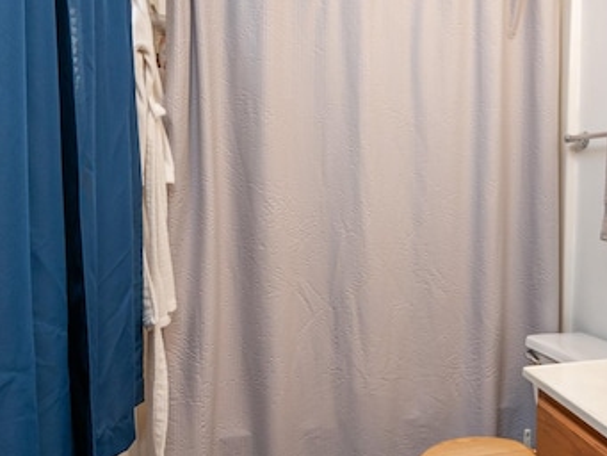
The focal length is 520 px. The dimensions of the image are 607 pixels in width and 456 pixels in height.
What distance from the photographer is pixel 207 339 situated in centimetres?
172

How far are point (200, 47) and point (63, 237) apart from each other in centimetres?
103

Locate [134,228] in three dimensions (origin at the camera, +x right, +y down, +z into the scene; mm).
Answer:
(-388, 1, 1327)

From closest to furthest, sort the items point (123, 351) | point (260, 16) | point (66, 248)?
point (66, 248) → point (123, 351) → point (260, 16)

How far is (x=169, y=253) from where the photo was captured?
160 cm

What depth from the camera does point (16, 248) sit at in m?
0.64

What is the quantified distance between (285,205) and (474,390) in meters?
0.95

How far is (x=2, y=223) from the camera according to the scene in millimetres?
615

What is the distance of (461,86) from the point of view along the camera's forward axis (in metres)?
1.75

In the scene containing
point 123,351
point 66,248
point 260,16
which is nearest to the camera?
point 66,248

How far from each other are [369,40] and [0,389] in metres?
1.48

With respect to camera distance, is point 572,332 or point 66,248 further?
point 572,332

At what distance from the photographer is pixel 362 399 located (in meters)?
1.80

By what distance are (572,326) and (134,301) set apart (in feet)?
4.70

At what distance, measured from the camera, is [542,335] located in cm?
163

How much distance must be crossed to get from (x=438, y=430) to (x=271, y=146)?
1.16m

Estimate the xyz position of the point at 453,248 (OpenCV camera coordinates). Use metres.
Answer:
(0.54, 0.07, 1.78)

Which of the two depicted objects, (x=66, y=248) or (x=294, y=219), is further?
(x=294, y=219)

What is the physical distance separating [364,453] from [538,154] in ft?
4.04

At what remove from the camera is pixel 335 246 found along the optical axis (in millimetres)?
1770

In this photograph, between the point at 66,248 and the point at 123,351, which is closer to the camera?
the point at 66,248

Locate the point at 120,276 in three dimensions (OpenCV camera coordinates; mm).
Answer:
(-382, 105, 1210)

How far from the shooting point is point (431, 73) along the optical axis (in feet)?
5.72
